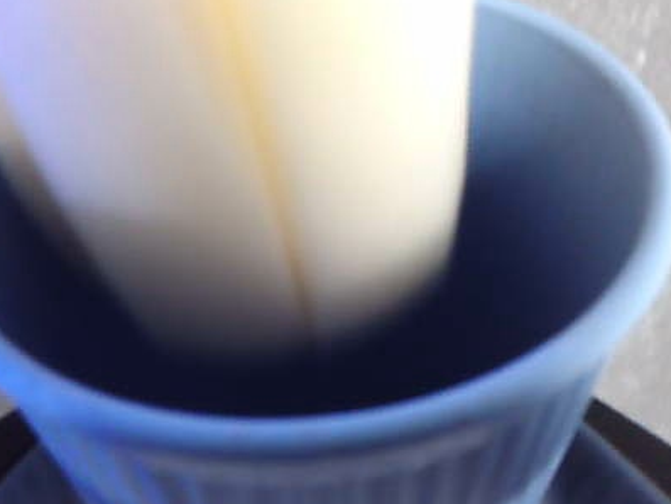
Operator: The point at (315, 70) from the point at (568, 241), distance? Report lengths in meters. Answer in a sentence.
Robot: In the real scene, the point at (315, 70) and the point at (568, 241) are separated by 0.04 meters, point to point.
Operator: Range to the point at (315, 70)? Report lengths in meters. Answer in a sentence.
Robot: Looking through the camera, the point at (315, 70) is about 0.08 meters away.
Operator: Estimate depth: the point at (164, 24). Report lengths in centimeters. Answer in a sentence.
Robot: In this image, the depth of the point at (164, 24) is roughly 7 centimeters.
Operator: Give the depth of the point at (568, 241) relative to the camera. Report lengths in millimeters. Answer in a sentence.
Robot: The z-distance from the camera to the point at (568, 241) is 97 millimeters.
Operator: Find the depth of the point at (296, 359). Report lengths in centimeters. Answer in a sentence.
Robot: In this image, the depth of the point at (296, 359) is roughly 11 centimeters.
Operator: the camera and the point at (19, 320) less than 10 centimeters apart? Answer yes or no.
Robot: Yes.
